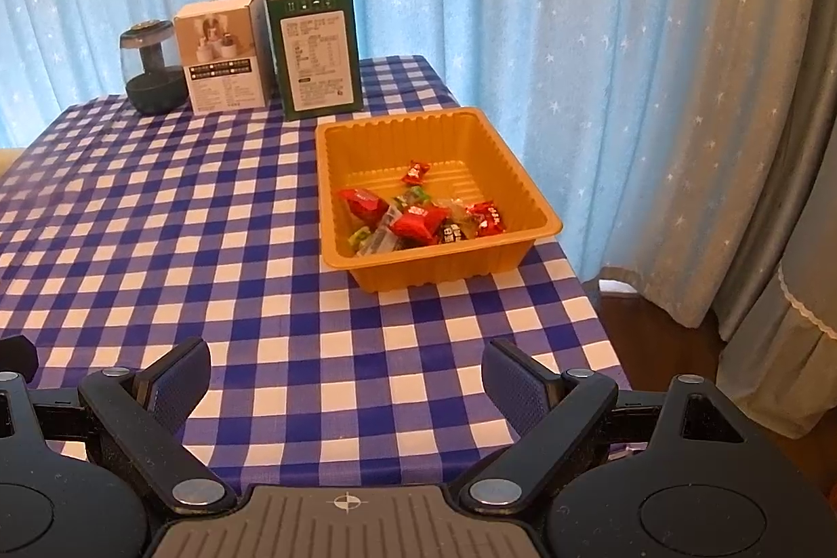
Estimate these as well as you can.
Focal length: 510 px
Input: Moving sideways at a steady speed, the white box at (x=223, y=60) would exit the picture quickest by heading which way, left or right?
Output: Left
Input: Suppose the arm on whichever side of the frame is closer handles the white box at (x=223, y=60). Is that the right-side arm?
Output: No
